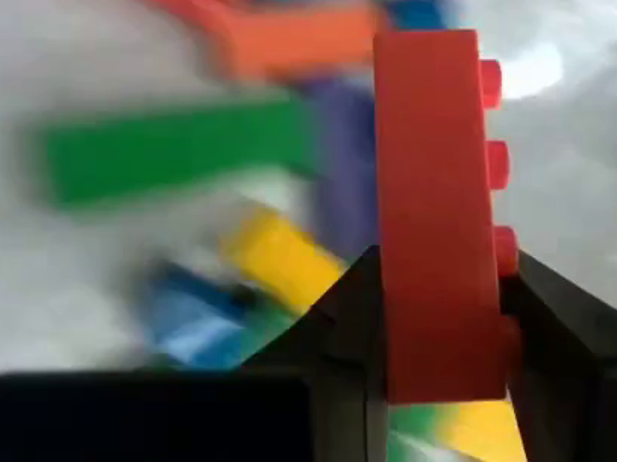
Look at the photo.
The long red block seen at (432,174) width?
roughly 1.9 centimeters
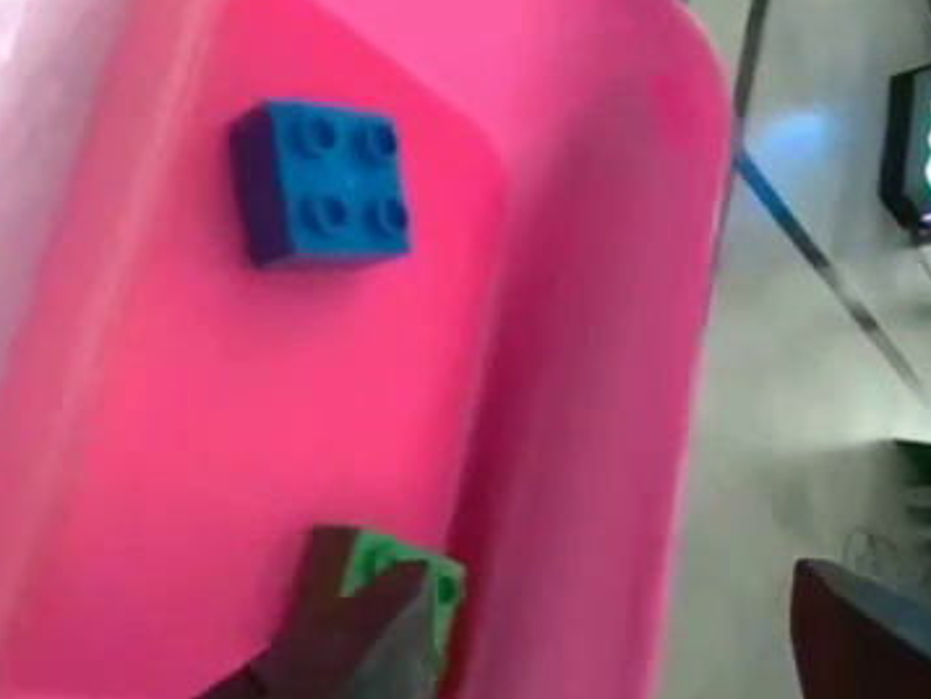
The blue square block seen at (319,183) width?
roughly 3.7 centimeters
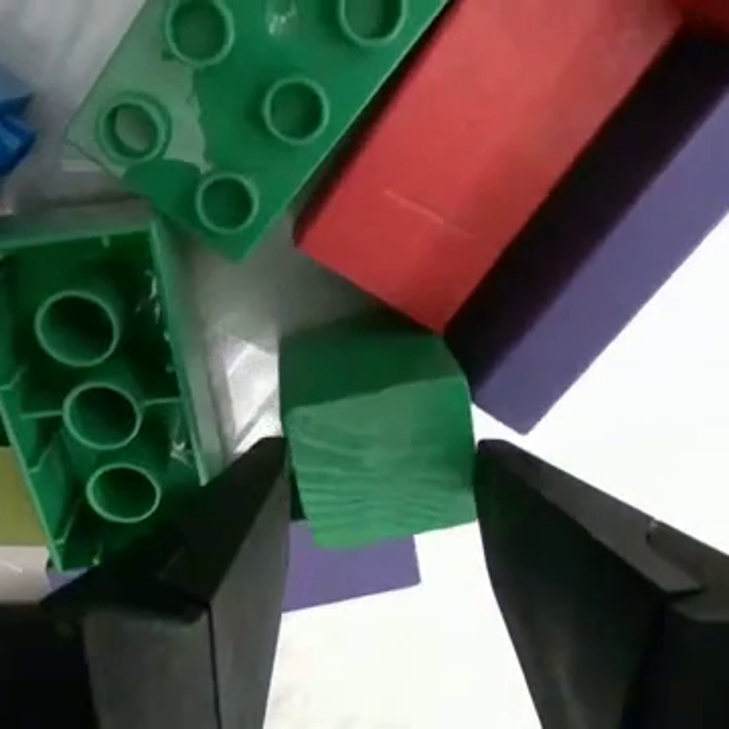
The small green block seen at (375,456) width?
roughly 2.9 centimeters
